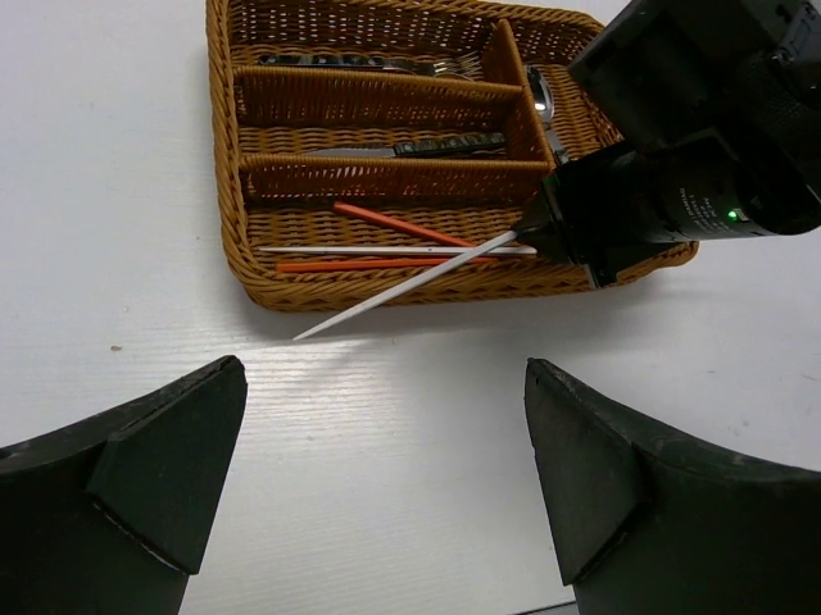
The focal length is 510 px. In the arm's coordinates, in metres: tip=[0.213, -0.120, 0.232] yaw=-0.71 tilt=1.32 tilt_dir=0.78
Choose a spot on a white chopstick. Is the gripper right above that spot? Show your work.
White chopstick: pixel (403, 287)
Going straight down, the gripper lands at: (306, 464)
Offset right in the image ≈ 0.050 m
Offset up in the image ≈ 0.110 m
Image right, in the arm's axes = (cos(yaw), sin(yaw)) = (cos(-0.71), sin(-0.71)) = (0.758, -0.652)
Image up, in the arm's axes = (-sin(yaw), cos(yaw)) = (0.652, 0.758)
Move = offset right × image right + offset up × image up = 0.050 × (0.758, -0.652) + 0.110 × (0.652, 0.758) = (0.110, 0.051) m
New position = tip + move = (0.213, -0.120) + (0.110, 0.051) = (0.323, -0.069) m
Distance to move = √(0.110² + 0.051²) = 0.121 m
Lined up (within 0.02 m)? 0.121 ≥ 0.02, so no
